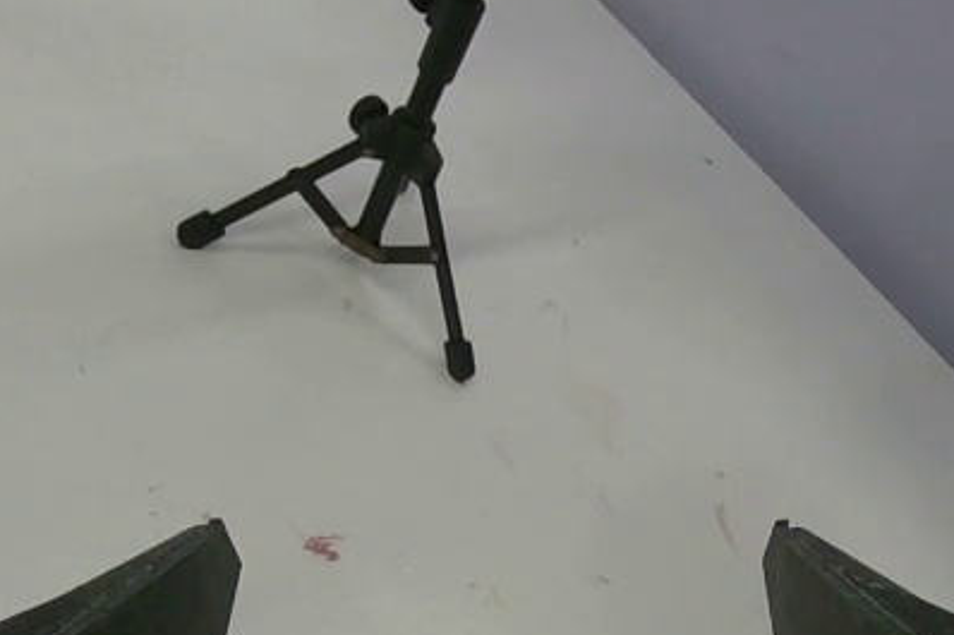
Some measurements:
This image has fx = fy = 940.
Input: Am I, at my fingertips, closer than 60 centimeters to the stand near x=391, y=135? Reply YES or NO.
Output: YES
